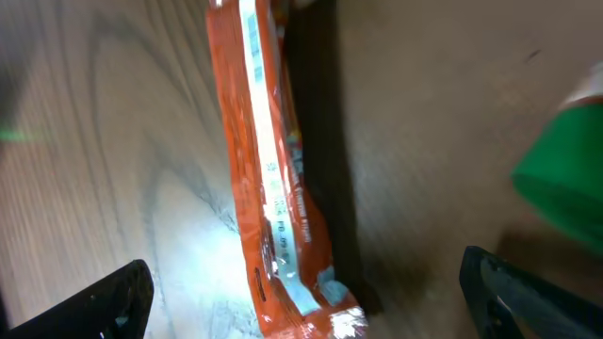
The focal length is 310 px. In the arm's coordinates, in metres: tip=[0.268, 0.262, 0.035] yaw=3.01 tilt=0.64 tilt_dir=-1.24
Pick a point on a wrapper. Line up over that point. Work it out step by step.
Wrapper: at (268, 188)
Spot straight below the gripper: (319, 266)
Offset right in the picture ≈ -0.017 m
Offset up in the picture ≈ 0.030 m
Picture right, in the arm's axes = (cos(yaw), sin(yaw)) = (cos(3.01), sin(3.01)) = (-0.991, 0.131)
Picture up, in the arm's axes = (-sin(yaw), cos(yaw)) = (-0.131, -0.991)
Move = offset right × picture right + offset up × picture up = -0.017 × (-0.991, 0.131) + 0.030 × (-0.131, -0.991) = (0.013, -0.032) m
New position = tip + move = (0.268, 0.262) + (0.013, -0.032) = (0.281, 0.230) m
Distance to move = √(0.013² + (-0.032)²) = 0.035 m
Lined up before the move (within 0.02 m)? 0.035 ≥ 0.02, so no
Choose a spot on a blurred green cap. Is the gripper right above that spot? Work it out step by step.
Blurred green cap: at (565, 179)
Spot straight below the gripper: (319, 266)
Offset right in the picture ≈ 0.089 m
Offset up in the picture ≈ 0.034 m
Picture right, in the arm's axes = (cos(yaw), sin(yaw)) = (cos(3.01), sin(3.01)) = (-0.991, 0.131)
Picture up, in the arm's axes = (-sin(yaw), cos(yaw)) = (-0.131, -0.991)
Move = offset right × picture right + offset up × picture up = 0.089 × (-0.991, 0.131) + 0.034 × (-0.131, -0.991) = (-0.093, -0.022) m
New position = tip + move = (0.268, 0.262) + (-0.093, -0.022) = (0.175, 0.240) m
Distance to move = √((-0.093)² + (-0.022)²) = 0.096 m
Lined up (within 0.02 m)? 0.096 ≥ 0.02, so no
